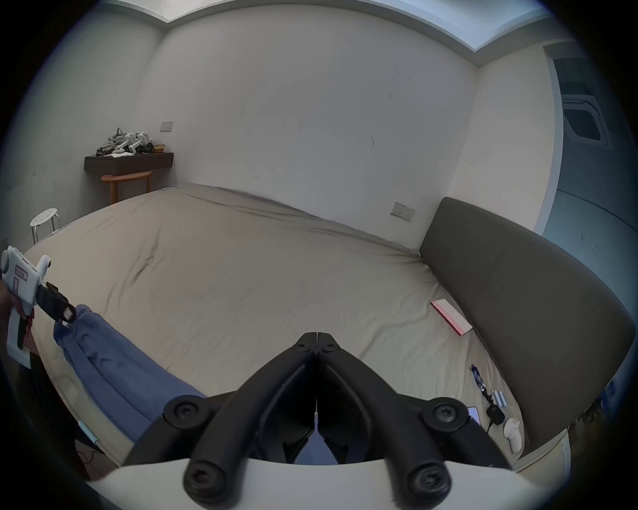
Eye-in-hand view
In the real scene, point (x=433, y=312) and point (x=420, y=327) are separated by 165 millimeters, point to point.
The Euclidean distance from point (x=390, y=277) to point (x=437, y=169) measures 944 millimeters.
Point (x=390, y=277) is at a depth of 852 millimeters.
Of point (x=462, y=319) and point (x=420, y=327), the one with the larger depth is point (x=462, y=319).
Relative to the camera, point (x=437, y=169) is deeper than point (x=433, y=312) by 444 millimeters.
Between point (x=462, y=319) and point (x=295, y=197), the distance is 1270 millimeters.
